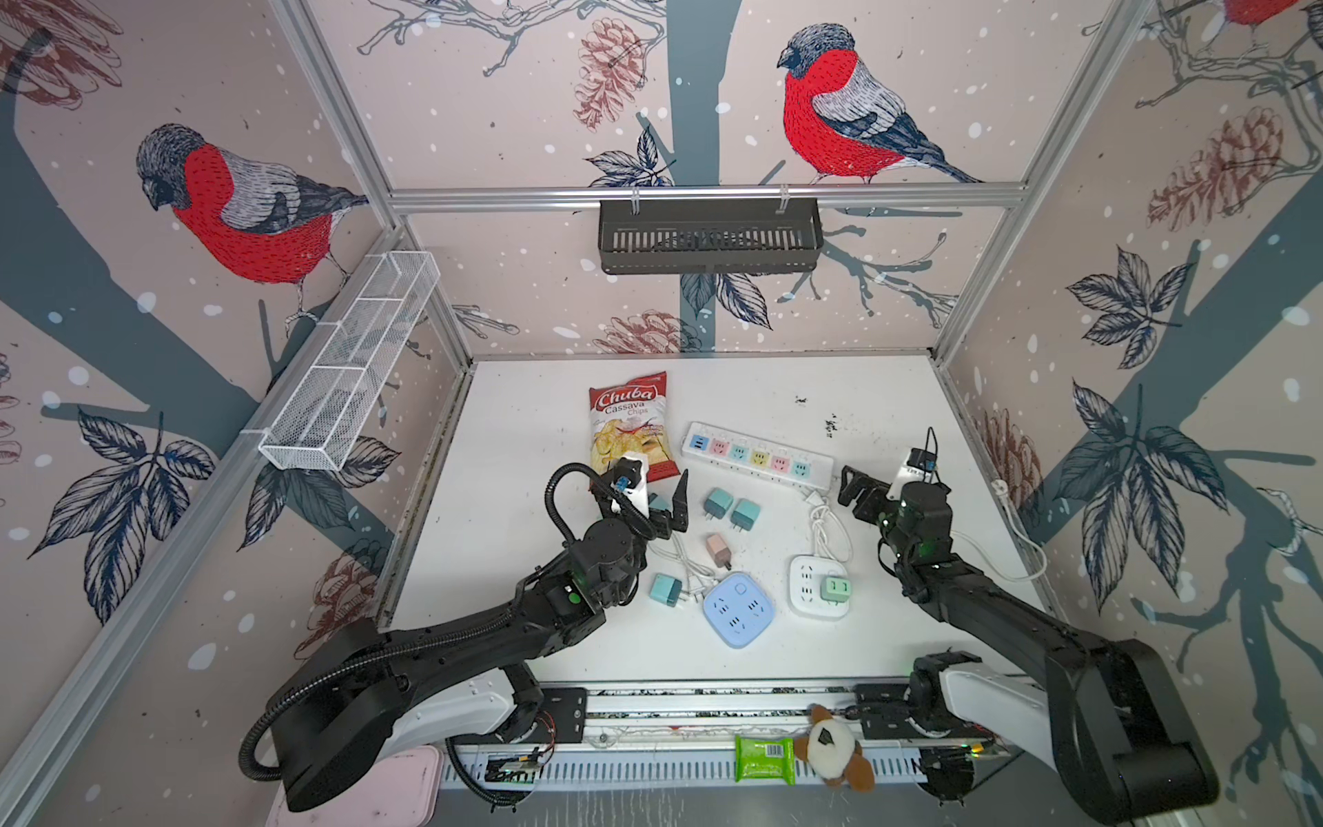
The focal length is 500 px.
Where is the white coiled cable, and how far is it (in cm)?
(697, 576), 85.8 cm
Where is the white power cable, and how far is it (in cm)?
(1001, 486), 102.0 cm
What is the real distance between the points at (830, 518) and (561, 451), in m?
0.561
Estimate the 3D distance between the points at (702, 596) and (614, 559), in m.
0.346
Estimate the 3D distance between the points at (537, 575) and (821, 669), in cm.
48.3
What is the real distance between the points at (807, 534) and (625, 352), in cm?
62.4
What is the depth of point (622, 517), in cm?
68.4
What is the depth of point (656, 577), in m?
0.874
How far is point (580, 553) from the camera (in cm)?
57.2
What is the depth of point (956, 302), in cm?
115.7
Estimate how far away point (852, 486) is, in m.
0.808
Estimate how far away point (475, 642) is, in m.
0.501
